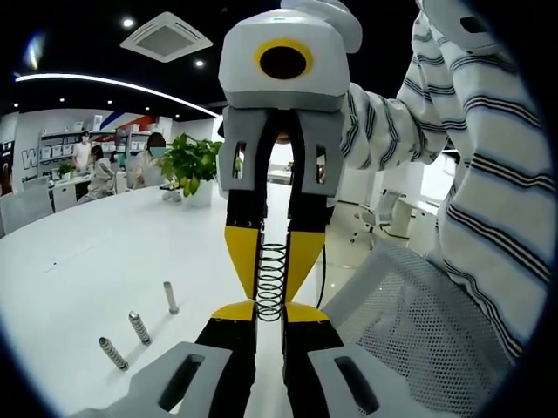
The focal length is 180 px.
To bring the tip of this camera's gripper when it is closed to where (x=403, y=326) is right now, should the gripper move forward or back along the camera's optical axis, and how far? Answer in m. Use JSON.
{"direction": "forward", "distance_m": 0.027}

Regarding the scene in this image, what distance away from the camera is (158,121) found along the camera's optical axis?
4.805 metres

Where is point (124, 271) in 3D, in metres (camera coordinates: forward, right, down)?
(0.280, -0.317, 0.115)

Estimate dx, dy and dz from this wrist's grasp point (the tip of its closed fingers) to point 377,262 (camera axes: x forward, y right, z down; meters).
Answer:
(0.104, 0.138, 0.004)

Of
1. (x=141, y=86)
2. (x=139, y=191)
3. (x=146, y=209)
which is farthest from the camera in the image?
(x=141, y=86)

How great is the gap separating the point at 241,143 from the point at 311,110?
0.054 m

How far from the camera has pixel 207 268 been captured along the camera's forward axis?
0.364 m

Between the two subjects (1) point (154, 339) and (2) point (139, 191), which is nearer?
(1) point (154, 339)

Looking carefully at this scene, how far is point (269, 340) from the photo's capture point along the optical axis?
21.6 centimetres

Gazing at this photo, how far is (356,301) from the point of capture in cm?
22.8

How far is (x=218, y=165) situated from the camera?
0.364ft

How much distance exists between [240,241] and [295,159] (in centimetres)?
6.2

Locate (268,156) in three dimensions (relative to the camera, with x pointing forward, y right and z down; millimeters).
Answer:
(119, -4, -41)

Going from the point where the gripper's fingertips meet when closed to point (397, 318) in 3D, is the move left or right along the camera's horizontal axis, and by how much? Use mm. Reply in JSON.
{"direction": "right", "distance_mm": 143}

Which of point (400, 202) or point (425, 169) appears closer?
point (400, 202)

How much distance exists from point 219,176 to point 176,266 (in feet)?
1.070

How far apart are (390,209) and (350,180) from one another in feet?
8.656

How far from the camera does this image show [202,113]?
5356mm

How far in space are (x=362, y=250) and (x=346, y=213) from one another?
2.160 metres

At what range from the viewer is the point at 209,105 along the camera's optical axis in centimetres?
483.0

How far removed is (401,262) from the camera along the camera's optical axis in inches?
7.21

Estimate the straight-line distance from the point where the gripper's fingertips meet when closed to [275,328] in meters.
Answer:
0.163

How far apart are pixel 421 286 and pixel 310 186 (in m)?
0.173

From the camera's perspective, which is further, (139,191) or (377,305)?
(139,191)

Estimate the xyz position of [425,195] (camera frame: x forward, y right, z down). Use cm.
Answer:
(315.2, 347.7, -49.1)

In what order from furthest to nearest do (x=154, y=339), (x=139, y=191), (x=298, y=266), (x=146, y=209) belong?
(x=139, y=191) → (x=146, y=209) → (x=154, y=339) → (x=298, y=266)

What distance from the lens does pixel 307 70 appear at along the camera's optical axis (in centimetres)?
7.5
